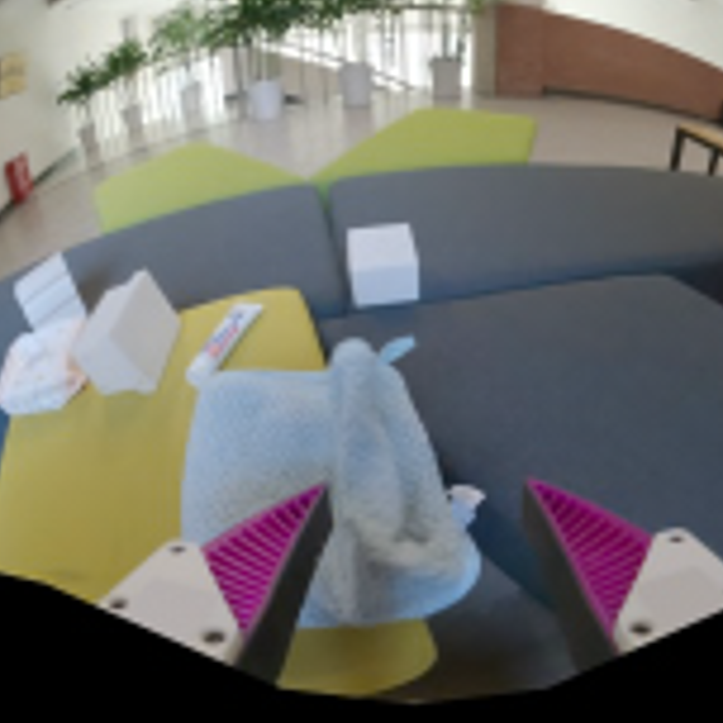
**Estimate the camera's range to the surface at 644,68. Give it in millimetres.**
3364 mm

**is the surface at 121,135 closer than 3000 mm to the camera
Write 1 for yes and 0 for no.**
0

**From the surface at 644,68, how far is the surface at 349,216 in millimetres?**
5658 mm

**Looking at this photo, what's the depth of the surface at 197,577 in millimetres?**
91 mm

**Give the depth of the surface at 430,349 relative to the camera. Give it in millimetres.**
442 mm

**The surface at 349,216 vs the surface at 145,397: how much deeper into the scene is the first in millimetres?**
325 mm

